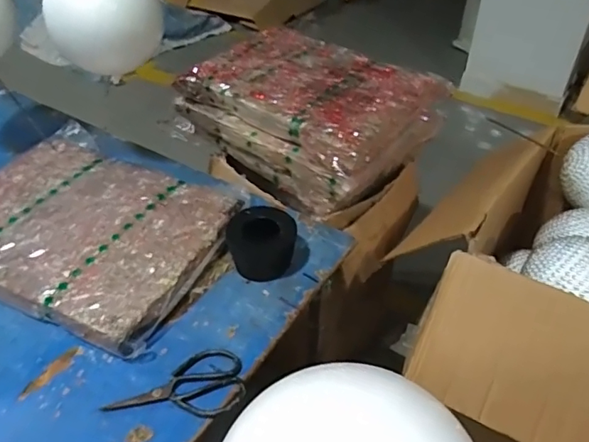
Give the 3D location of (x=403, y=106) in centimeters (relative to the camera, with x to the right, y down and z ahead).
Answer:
(23.7, -24.8, 108.8)

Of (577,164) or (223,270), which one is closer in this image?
(223,270)

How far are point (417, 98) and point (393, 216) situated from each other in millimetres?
268

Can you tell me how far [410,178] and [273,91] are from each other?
37.9cm

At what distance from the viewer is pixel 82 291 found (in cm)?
78.6

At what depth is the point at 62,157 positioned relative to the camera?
1080mm

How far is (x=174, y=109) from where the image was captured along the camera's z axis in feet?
4.305

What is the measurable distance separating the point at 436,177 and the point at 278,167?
1.887 m

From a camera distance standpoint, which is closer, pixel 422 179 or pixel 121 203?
pixel 121 203

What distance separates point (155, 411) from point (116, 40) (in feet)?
2.039

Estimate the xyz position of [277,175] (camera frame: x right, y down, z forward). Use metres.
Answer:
(-0.038, -0.101, 1.128)

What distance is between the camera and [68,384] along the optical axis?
0.733 metres

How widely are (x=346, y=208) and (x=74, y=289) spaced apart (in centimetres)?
54.6

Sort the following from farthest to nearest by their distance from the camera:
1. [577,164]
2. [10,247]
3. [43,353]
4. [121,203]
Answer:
[577,164], [121,203], [10,247], [43,353]

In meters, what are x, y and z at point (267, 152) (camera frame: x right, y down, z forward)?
(-0.058, -0.147, 1.089)

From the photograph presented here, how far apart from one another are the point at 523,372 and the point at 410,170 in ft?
1.742

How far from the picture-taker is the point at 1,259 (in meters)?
0.857

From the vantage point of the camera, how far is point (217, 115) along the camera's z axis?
3.896 ft

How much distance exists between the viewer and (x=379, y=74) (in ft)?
3.869

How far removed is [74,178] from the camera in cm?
102.2

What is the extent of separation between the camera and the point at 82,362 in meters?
0.754

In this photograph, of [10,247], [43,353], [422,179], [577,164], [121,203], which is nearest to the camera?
[43,353]

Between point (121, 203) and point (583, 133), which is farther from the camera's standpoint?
point (583, 133)
